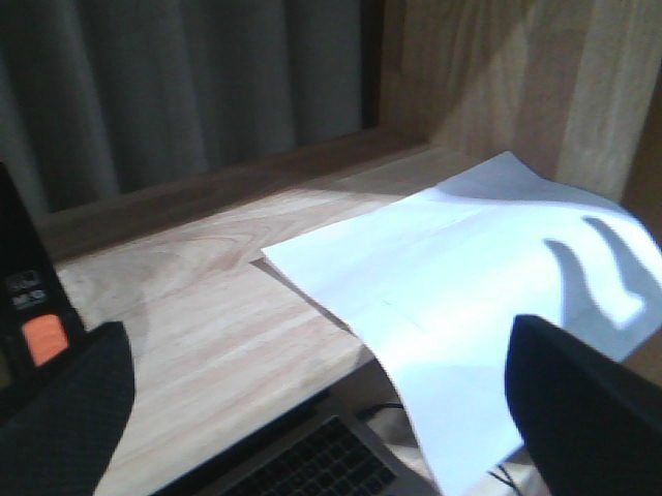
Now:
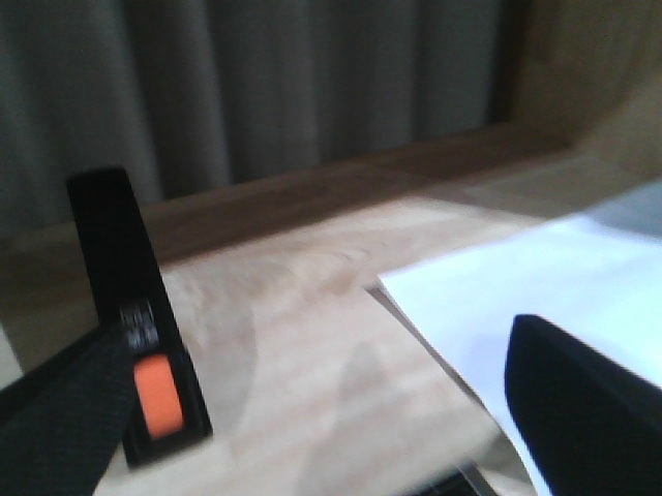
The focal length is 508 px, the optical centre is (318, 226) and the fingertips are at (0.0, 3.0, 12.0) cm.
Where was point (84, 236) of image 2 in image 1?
out of view
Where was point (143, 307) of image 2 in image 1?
[28, 276]
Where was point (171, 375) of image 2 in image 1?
[59, 327]
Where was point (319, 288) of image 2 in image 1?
[207, 267]
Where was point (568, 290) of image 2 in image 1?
[420, 244]
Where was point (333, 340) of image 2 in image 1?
[220, 304]
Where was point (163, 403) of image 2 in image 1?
[51, 344]
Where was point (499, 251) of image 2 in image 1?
[366, 222]
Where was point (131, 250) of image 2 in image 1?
[14, 232]
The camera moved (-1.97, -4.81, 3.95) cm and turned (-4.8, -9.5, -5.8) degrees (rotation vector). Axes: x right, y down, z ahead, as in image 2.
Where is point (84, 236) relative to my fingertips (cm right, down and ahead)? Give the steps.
Same point in image 1: out of view, so can't triangulate
Depth by eye: about 26.1 cm
Right of the camera = (x - centre x) * depth / focal length = (84 - 318) * 26.1 / 508 = -12.0 cm
Down from the camera = (y - centre y) * depth / focal length = (236 - 226) * 26.1 / 508 = 0.5 cm
From the fingertips = (right, down, depth) - fingertips = (-12.0, 0.5, 26.1) - (0.0, 3.0, 12.0) = (-12.0, -2.5, 14.1) cm
Would the fingertips close on that exact spot? no
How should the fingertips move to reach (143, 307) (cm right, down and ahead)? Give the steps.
Same point in image 1: (28, 276)
Lens distortion: small
Without the rotation = (28, 276) rotated by (4.8, 9.5, 5.8) degrees = (130, 208)
Disparity in y = 208 - 307 = -99 px
Pixels from centre = 208 - 226 = -18 px
Depth = (focal length * move down - pixels from centre * move ahead) / disparity = (508 * (-4.81) - (-18) * 3.95) / (-99) = (-2443.48 - (-71.1)) / (-99) = -2372.38 / (-99) = 24.0 cm
Right of the camera = (x - centre x) * depth / focal length = (143 - 318) * 24.0 / 508 = -8.3 cm
Down from the camera = (y - centre y) * depth / focal length = (307 - 226) * 24.0 / 508 = 3.8 cm
From the fingertips = (right, down, depth) - fingertips = (-8.3, 3.8, 24.0) - (0.0, 3.0, 12.0) = (-8.3, 0.8, 12.0) cm
Would the fingertips close on that exact spot? no
